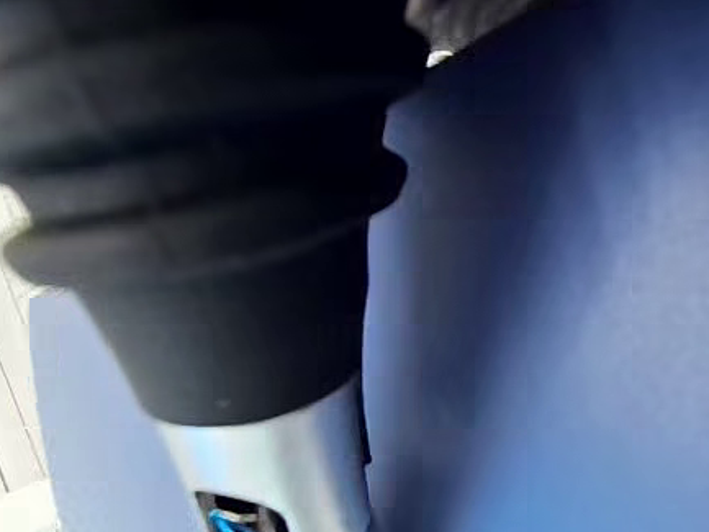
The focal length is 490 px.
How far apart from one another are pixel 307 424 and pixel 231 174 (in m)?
0.044

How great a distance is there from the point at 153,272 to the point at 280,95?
2.8 centimetres

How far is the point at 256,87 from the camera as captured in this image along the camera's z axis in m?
0.064

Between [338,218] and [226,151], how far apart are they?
1.7 centimetres

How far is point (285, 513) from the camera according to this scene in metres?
0.096

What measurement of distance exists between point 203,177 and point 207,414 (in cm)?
4.1

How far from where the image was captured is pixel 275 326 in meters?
0.077

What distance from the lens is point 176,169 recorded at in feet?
0.216

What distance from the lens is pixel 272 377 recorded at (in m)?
0.081

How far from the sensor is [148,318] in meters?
0.075

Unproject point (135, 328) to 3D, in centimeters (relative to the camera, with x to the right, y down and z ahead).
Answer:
(-3.2, 0.9, 7.7)

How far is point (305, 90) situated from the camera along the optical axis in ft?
0.216

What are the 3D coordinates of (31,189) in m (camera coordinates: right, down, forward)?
(-0.041, -0.010, 0.069)

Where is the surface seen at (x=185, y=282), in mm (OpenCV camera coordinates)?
(-23, 2, 70)

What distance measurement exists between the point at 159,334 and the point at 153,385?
0.037 ft

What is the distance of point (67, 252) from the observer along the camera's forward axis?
70 mm

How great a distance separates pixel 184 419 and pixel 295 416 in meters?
0.019

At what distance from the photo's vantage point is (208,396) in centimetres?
8.3
